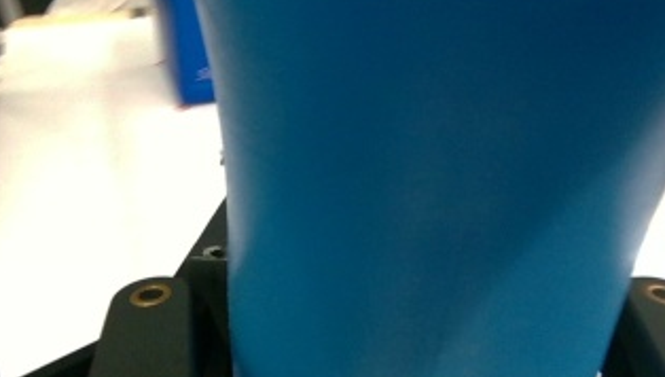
Estimate the camera's range to the surface at <526, 77>. Give it in cm. Format: JSON
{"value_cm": 4.1}
For this image, determine the depth of the surface at <644, 344>. Give it in cm. Format: JSON
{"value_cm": 6.6}
I need to know which is nearer the camera, the bottle located at <439, 147> or the surface at <206, 282>. Format: JSON
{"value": "bottle located at <439, 147>"}
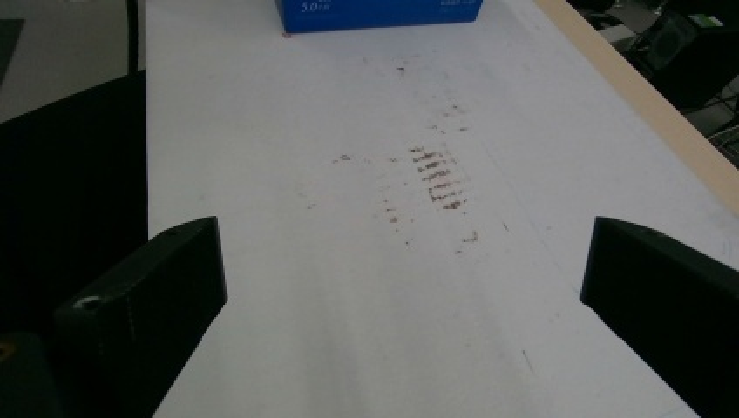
Estimate the camera's range to the surface at <206, 246>. Give it in cm. Format: JSON
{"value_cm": 8.8}
For this image, determine the depth of the surface at <589, 293>. Give it in cm. Format: JSON
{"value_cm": 9.5}
I need to know which is nearer the camera, the surface at <81, 32> or the surface at <527, 126>. Format: JSON
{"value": "surface at <527, 126>"}
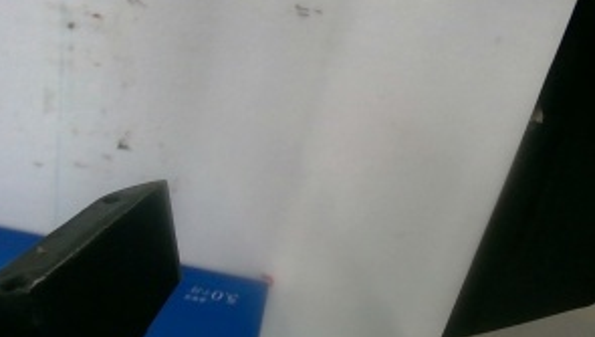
Estimate the camera's range to the sheet located at <323, 142>. Give it in cm. Format: JSON
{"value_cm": 29.3}
For this image, determine the depth of the surface at <493, 186>. Give it in cm. Format: JSON
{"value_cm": 29.7}
I need to know which is nearer the camera, the surface at <249, 327> or the surface at <521, 168>. Format: JSON
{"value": "surface at <249, 327>"}
